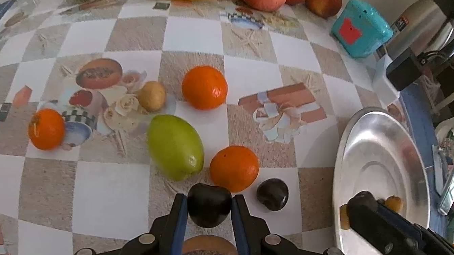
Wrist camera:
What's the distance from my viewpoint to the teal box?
Somewhere near 22.0 cm.

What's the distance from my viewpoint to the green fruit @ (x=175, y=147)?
Somewhere near 13.7 cm.

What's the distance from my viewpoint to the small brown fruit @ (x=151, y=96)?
Somewhere near 16.2 cm.

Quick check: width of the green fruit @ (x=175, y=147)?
Looks like 3.7 cm.

